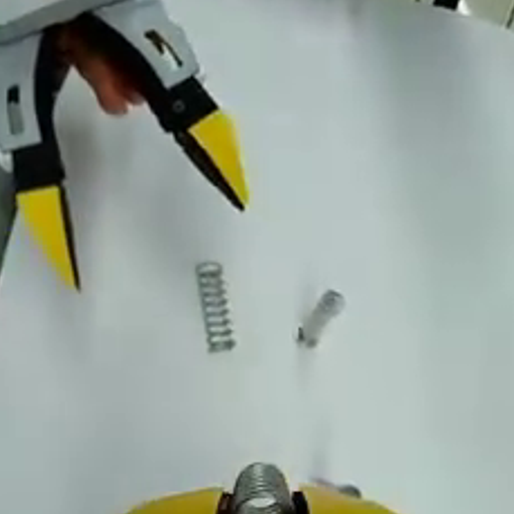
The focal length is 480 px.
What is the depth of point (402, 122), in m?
0.367
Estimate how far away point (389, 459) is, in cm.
25.9
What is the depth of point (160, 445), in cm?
25.1
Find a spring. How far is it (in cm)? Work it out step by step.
Location: (214, 299)
Endpoints: (208, 264), (223, 351)
Apparent span = √((223 − 208)² + (351 − 264)²) = 88 px
Physical span ≈ 5.5 cm
Depth = focal length × physical span / apparent span = 480 × 5.5 / 88 = 30.0 cm
